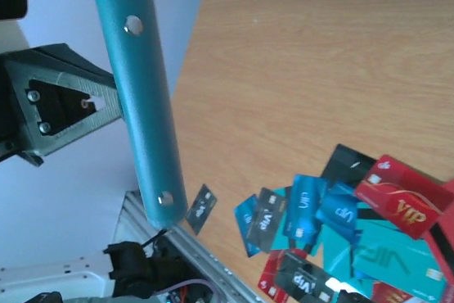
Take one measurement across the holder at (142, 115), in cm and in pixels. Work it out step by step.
Physical size ≈ 2.0 cm
Edge pixels: (124, 116), (170, 105)
Size in the image = sqrt((170 - 124)^2 + (116 - 105)^2) = 47 px
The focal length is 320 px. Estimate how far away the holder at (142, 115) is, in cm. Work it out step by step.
Depth = focal length * physical size / size in the image = 320 * 2.0 / 47 = 13.6 cm
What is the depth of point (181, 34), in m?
0.733
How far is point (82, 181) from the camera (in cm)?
77.1
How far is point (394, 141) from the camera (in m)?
0.343
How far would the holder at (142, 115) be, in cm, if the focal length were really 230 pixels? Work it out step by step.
Depth = focal length * physical size / size in the image = 230 * 2.0 / 47 = 9.8 cm
